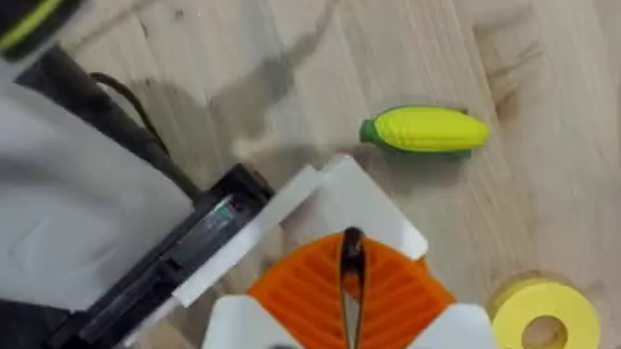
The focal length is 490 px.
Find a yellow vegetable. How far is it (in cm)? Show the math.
Pixel: (414, 129)
Opposite edges: (363, 125), (487, 134)
Span in pixels = √((487 - 363)² + (134 - 125)²) = 124 px
Real span ≈ 8.9 cm
Distance from the camera = focal length × real span / span in pixels = 490 × 8.9 / 124 = 35.2 cm
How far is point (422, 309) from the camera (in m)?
0.164
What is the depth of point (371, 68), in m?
0.361
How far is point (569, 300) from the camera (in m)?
0.378
